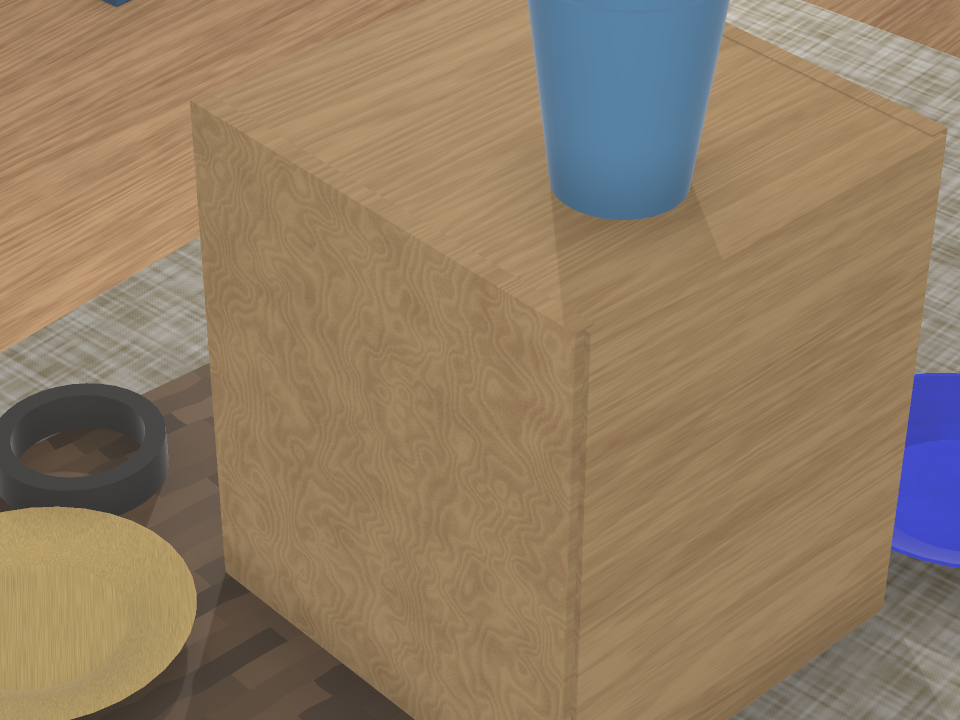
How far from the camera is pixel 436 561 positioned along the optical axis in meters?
1.165

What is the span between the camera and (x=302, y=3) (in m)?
3.216

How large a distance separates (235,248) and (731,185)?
24.7 centimetres

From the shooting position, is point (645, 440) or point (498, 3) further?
point (498, 3)

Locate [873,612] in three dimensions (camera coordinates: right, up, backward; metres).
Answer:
(0.209, -0.134, -1.306)

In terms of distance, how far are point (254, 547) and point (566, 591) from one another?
0.260 meters

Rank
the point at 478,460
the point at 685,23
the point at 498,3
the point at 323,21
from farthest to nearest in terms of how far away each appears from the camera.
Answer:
the point at 323,21 > the point at 498,3 > the point at 478,460 > the point at 685,23

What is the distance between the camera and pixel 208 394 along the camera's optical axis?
1465 millimetres

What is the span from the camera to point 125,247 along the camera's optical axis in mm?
2747

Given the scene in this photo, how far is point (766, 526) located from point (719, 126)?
0.640 feet

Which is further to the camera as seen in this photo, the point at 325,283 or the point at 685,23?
the point at 325,283

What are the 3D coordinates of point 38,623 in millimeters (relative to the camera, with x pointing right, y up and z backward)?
(-233, -139, -1295)

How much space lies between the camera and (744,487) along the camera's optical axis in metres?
1.153

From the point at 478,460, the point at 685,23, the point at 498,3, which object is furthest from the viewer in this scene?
the point at 498,3

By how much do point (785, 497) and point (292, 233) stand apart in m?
0.269

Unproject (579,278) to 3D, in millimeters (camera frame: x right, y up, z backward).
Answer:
(42, 35, -1042)

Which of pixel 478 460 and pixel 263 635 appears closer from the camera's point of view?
pixel 478 460

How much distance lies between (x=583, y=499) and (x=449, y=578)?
12.4cm

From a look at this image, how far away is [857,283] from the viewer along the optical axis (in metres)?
1.142

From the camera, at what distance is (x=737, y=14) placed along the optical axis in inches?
72.99

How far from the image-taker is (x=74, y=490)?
4.440 feet

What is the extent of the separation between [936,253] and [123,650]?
617mm

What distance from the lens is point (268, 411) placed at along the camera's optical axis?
1.227 m
